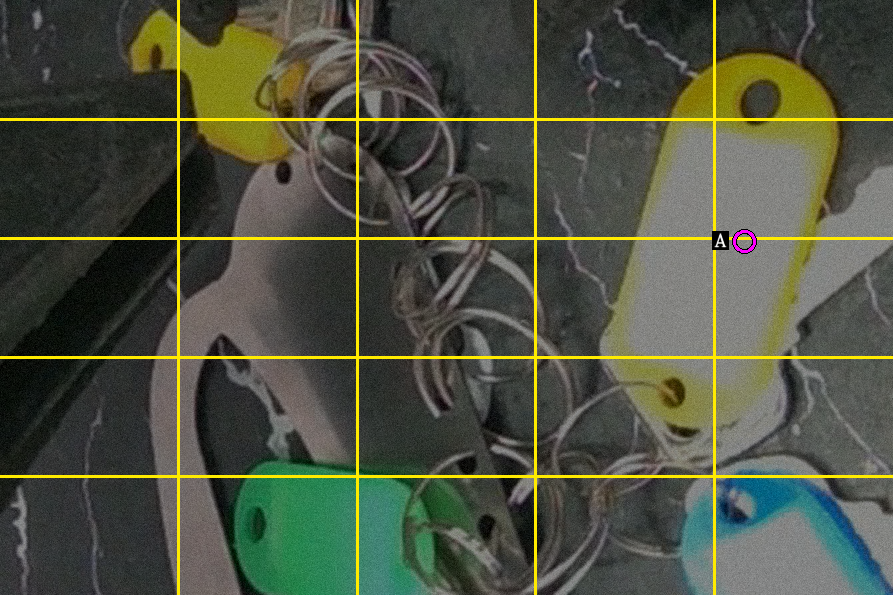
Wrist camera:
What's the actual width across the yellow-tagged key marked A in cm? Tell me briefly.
It measures about 2.2cm.
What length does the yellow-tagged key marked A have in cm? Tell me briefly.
Around 5.0cm long.
